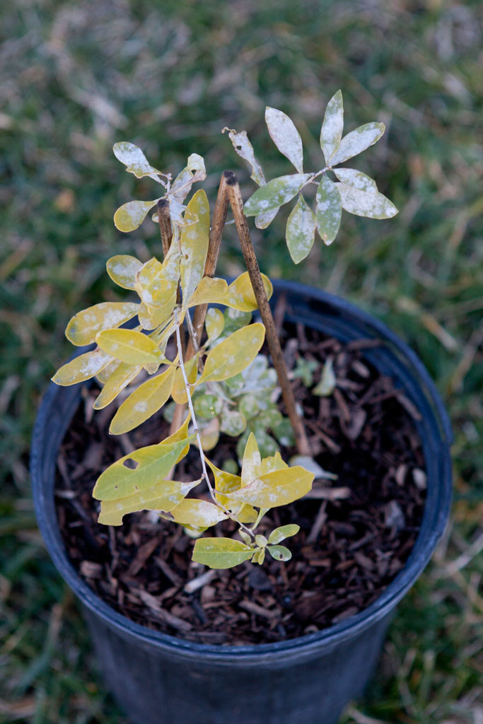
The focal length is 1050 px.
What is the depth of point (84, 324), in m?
0.391
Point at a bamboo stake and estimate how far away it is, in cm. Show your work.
Position in the image: (266, 314)
Edges: (229, 178), (305, 454)
Span in the image = √((305 - 229)² + (454 - 178)²) = 286 px
True span ≈ 11.5 cm
Depth = focal length · true span / span in the image = 1050 · 11.5 / 286 = 42.2 cm
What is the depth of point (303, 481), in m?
0.379
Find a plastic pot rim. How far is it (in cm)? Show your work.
Position in the image: (305, 640)
Edges: (83, 602), (447, 457)
Span in the image = √((447 - 83)² + (602 - 457)²) = 392 px
True span ≈ 17.1 cm
Depth = focal length · true span / span in the image = 1050 · 17.1 / 392 = 45.8 cm
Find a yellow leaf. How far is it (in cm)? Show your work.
Position in the image: (194, 244)
Edges: (185, 306), (201, 189)
Span in the image = √((201 - 185)² + (306 - 189)²) = 118 px
True span ≈ 4.4 cm
Depth = focal length · true span / span in the image = 1050 · 4.4 / 118 = 39.2 cm
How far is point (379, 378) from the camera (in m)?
0.548
